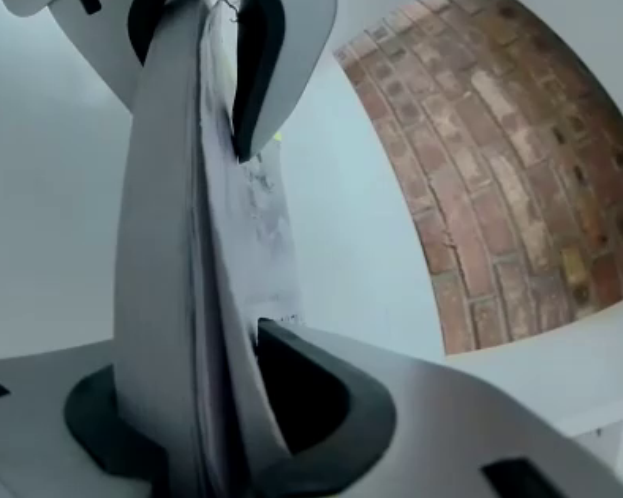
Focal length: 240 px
The distance from the camera to pixel (430, 98) exceeds that to pixel (320, 45) by 39 cm.
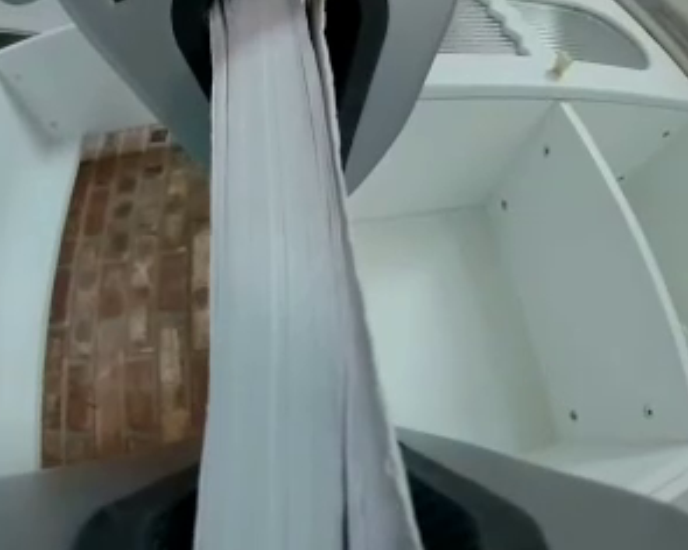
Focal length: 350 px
The distance from the camera to pixel (563, 299) exceeds that to pixel (448, 1) by 33 cm.
